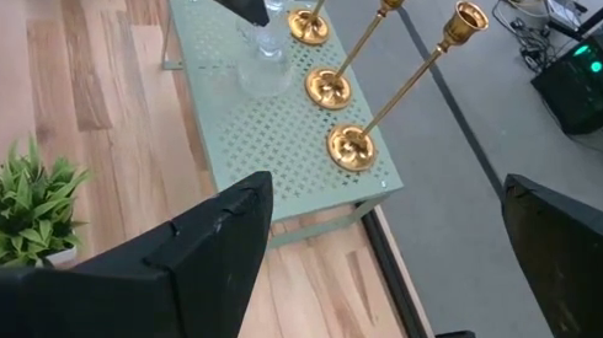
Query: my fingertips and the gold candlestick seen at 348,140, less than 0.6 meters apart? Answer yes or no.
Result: Yes
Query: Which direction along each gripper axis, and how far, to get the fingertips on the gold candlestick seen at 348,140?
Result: 0.013 meters left, 0.145 meters down and 0.368 meters forward
